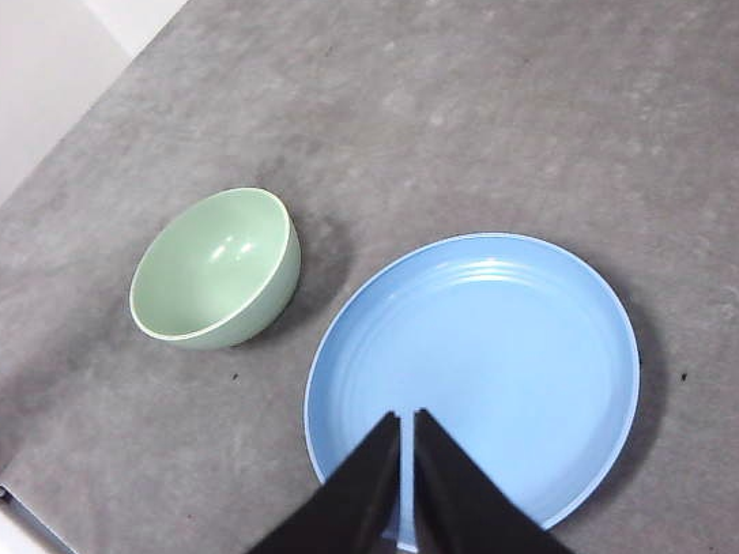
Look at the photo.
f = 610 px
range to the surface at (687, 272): 35.5 cm
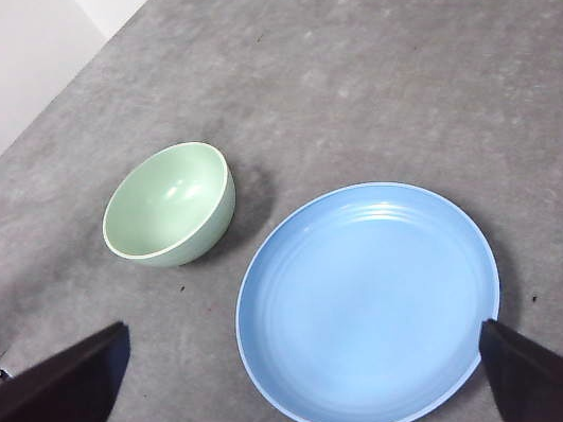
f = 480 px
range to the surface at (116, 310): 47.7 cm
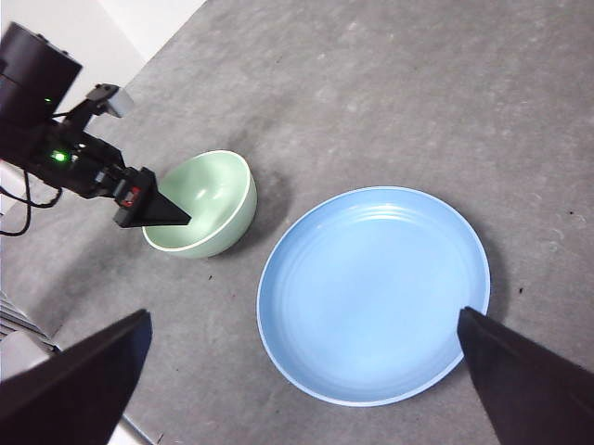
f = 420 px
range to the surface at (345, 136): 49.8 cm
